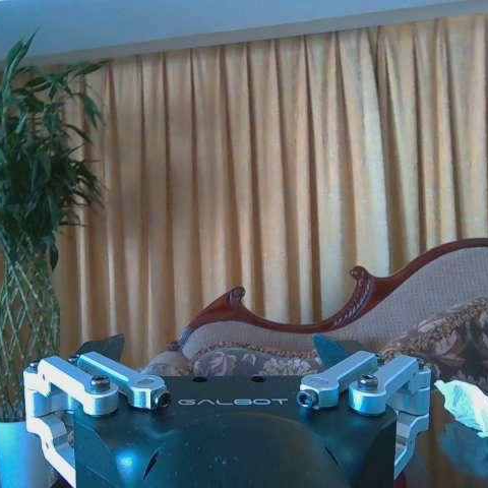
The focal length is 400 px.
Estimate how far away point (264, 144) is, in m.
2.425
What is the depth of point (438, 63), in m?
2.295
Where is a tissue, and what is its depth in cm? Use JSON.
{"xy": [478, 407], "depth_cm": 53.1}
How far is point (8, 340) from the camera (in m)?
1.908
